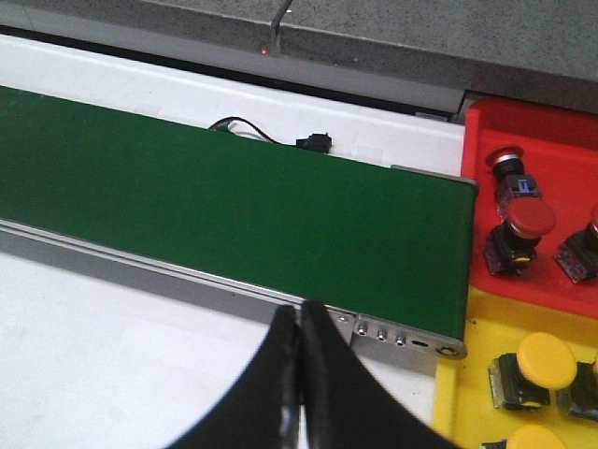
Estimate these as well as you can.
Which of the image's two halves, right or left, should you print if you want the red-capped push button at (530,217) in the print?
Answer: right
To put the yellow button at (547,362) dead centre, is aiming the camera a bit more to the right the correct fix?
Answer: yes
